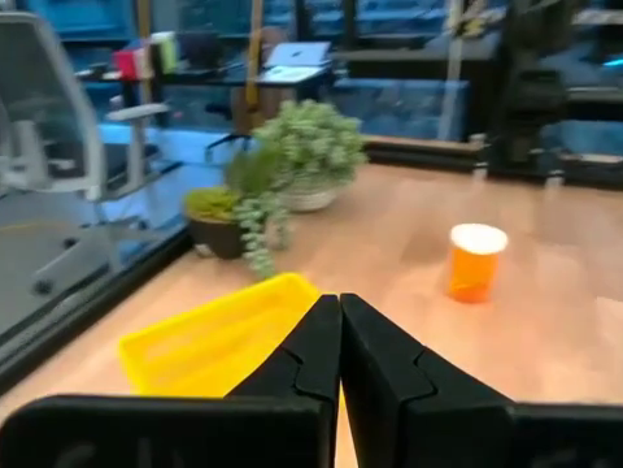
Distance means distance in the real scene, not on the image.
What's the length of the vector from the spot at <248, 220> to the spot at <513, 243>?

About 31.5 cm apart.

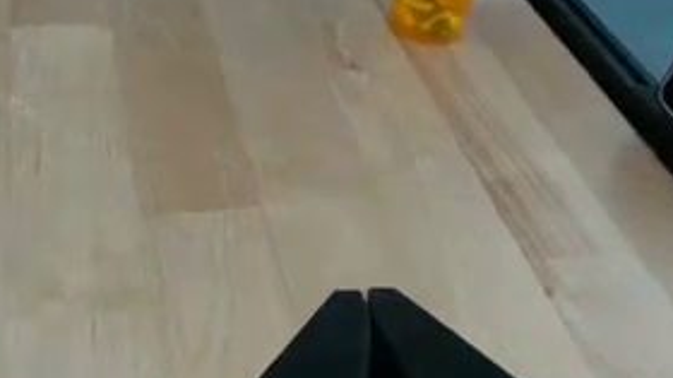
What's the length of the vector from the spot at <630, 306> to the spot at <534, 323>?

About 4.1 cm apart.

